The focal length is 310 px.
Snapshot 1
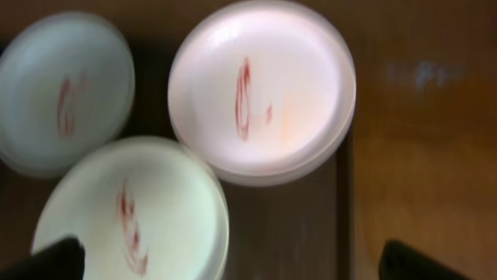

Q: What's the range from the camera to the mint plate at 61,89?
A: Roughly 0.372 metres.
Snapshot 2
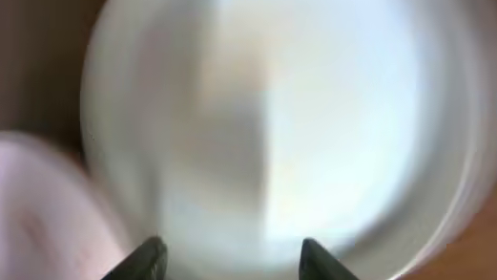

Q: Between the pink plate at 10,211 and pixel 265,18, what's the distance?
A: approx 0.268 metres
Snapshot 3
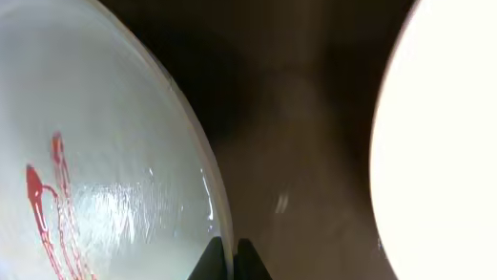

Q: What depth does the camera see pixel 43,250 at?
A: Depth: 0.139 metres.
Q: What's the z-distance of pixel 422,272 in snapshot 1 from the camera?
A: About 0.077 metres.
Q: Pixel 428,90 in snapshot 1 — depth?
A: Looks like 0.332 metres.
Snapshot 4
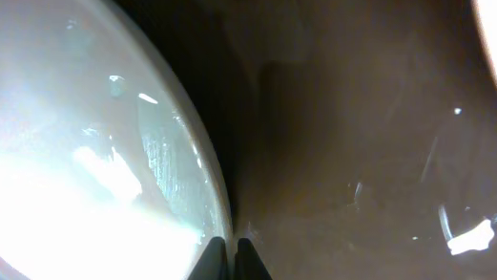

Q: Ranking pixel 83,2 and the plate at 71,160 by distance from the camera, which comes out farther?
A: I think the plate at 71,160.
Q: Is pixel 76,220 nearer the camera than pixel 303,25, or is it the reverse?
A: That's pixel 303,25.
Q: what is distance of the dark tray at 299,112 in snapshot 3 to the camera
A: About 0.132 metres.
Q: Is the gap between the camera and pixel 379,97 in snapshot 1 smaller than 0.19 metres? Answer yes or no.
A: no
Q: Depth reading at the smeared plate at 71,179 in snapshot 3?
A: 0.127 metres from the camera.
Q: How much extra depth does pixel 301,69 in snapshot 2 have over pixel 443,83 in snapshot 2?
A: 0.022 metres, approximately.
